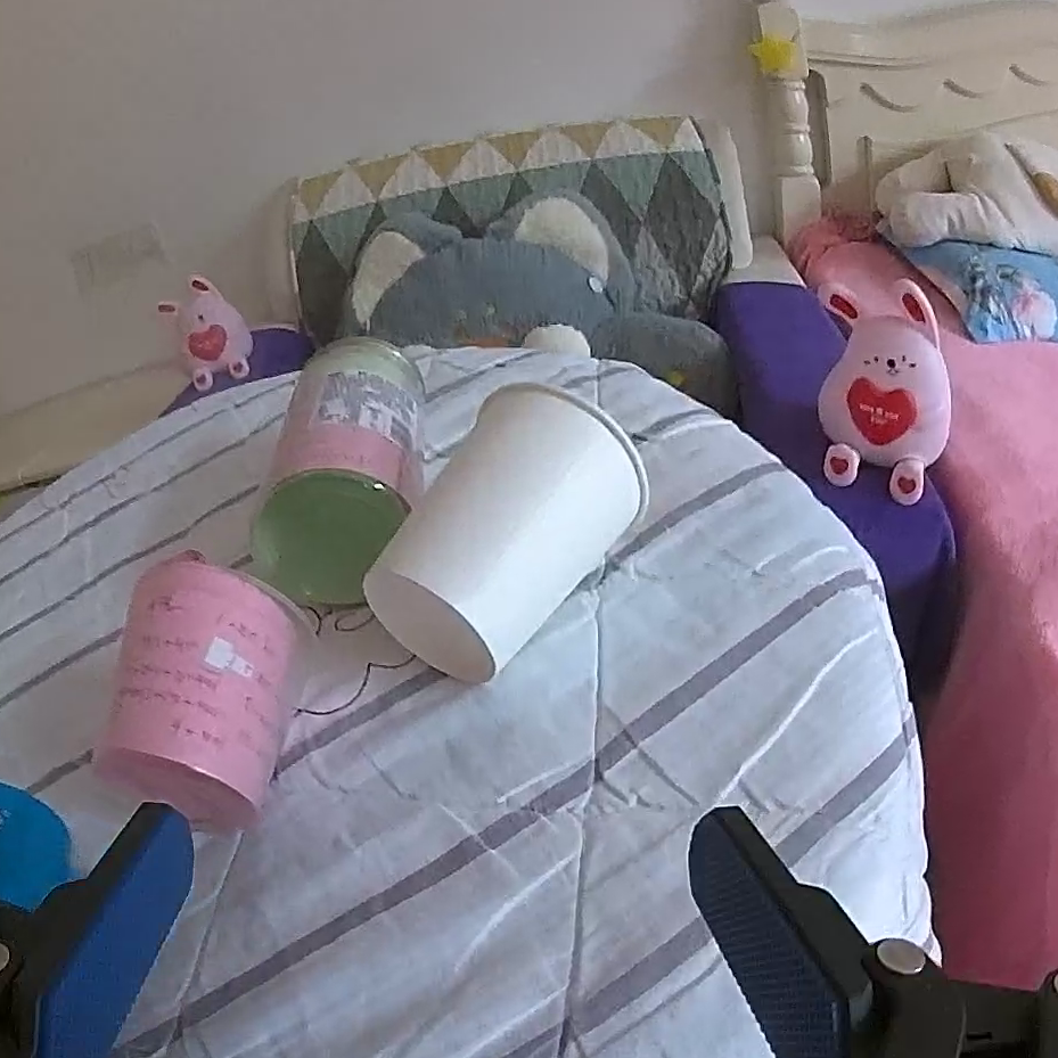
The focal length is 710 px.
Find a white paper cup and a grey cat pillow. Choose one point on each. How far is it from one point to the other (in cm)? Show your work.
White paper cup: pixel (535, 498), depth: about 21.7 cm
Grey cat pillow: pixel (554, 265), depth: about 81.1 cm
Difference across the image: about 44.1 cm
Depth difference = 81.1 - 21.7 = 59.4 cm
Total distance = sqrt(difference across the image^2 + depth difference^2) = sqrt(44.1^2 + 59.4^2) = 74.0 cm
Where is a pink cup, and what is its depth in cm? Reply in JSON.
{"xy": [212, 662], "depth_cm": 20.1}
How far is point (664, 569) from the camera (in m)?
0.254
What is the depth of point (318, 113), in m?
0.974
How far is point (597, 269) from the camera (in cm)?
81.9
